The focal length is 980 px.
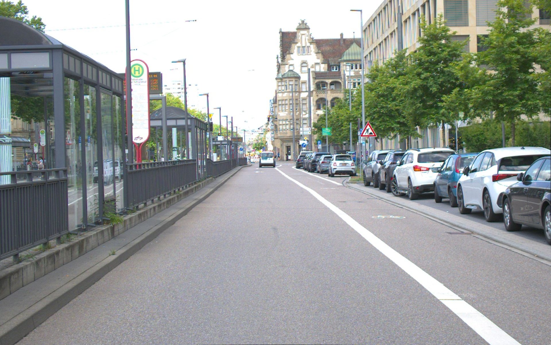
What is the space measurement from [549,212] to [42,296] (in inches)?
368

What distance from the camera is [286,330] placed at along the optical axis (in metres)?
8.62

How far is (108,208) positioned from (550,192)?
6942 millimetres

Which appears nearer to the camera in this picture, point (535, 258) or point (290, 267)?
point (290, 267)

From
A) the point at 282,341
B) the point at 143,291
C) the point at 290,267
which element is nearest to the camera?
the point at 282,341

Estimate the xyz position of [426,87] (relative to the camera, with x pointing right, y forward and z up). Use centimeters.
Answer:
(745, 4807, 394)

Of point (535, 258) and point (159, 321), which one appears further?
point (535, 258)

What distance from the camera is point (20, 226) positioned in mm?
10260

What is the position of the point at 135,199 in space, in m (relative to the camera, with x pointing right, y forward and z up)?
(-2.62, 18.73, -0.58)

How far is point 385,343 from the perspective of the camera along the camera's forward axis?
8039 millimetres

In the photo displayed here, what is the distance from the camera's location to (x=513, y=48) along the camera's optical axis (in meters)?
34.9

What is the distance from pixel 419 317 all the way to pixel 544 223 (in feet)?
31.6

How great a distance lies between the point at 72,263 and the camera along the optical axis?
12.1m

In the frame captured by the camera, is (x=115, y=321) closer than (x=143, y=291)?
Yes

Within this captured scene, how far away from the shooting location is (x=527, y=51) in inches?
1414

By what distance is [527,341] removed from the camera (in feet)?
26.6

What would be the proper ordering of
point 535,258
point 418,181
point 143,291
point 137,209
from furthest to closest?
1. point 418,181
2. point 137,209
3. point 535,258
4. point 143,291

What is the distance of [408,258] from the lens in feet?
47.6

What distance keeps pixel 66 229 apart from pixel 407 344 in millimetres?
5895

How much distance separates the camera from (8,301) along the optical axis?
920 cm

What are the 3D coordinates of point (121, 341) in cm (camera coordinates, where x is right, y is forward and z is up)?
(-125, 809, -141)

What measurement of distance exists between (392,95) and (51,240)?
166ft

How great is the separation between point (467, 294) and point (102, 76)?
286 inches
